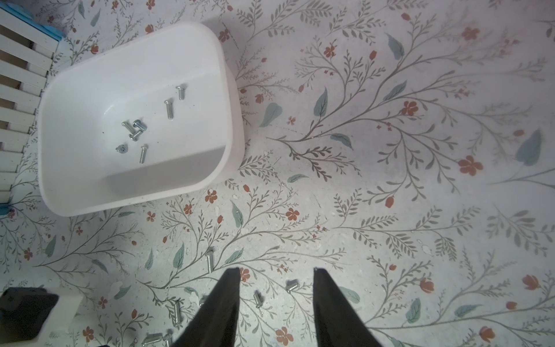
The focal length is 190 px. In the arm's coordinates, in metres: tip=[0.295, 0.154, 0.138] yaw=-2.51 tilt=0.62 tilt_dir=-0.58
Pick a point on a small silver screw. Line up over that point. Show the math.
Small silver screw: pixel (168, 101)
Spot straight below the gripper: (303, 231)
Gap right in the image ≈ -0.180 m
Gap up in the image ≈ 0.152 m
Image right, in the arm's axes = (cos(yaw), sin(yaw)) = (cos(-2.51), sin(-2.51)) = (-0.807, -0.590)
Image up, in the arm's axes = (-sin(yaw), cos(yaw)) = (0.590, -0.807)
Move = gap right * image right + gap up * image up = -0.180 * (-0.807, -0.590) + 0.152 * (0.590, -0.807) = (0.235, -0.016) m
Target = tip + move = (0.295, 0.154) + (0.235, -0.016) = (0.530, 0.138) m
Length of the move = sqrt(0.235^2 + (-0.016)^2) = 0.236 m
Lined up before moving (within 0.02 m)? 0.236 >= 0.02, so no
